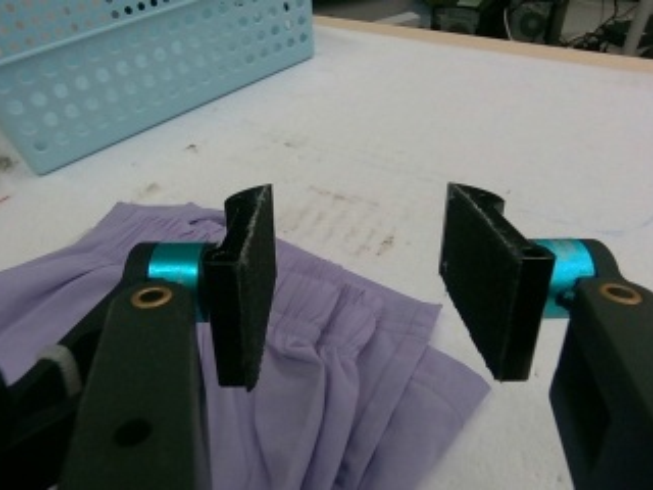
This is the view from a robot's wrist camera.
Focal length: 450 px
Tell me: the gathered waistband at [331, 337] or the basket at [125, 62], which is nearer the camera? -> gathered waistband
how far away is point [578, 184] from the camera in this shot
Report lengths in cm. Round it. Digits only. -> 26
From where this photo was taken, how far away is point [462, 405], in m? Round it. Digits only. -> 0.18
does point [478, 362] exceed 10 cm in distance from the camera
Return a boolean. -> True
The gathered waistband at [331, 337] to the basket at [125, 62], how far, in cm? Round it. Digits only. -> 26
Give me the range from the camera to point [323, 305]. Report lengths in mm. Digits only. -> 187
